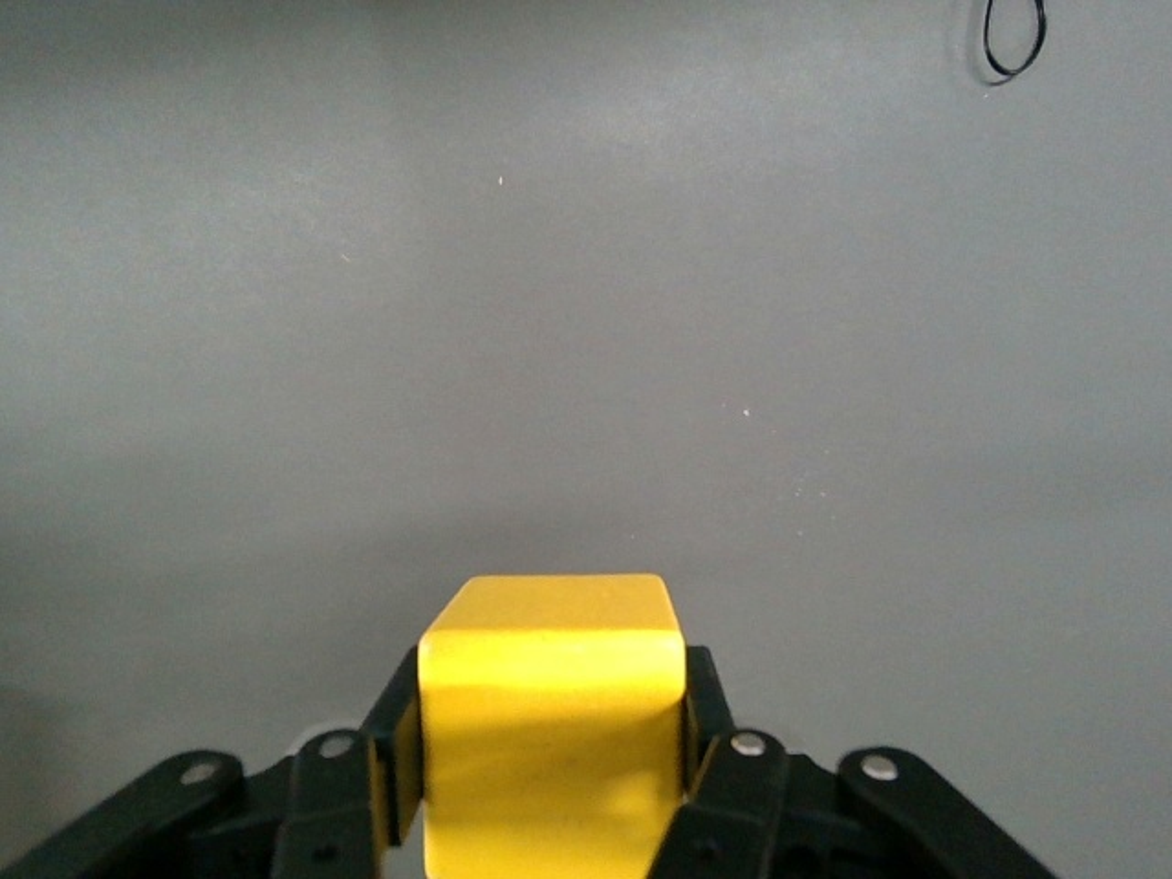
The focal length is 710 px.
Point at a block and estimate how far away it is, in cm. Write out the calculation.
Pixel: (552, 676)
Edge pixels: (423, 727), (680, 727)
Span in the image = 680 - 423 = 257 px
Physical span ≈ 5.0 cm
Depth = focal length * physical span / span in the image = 710 * 5.0 / 257 = 13.8 cm
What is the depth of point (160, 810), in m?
0.099
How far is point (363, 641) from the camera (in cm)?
55.9
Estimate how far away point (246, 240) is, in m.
0.487
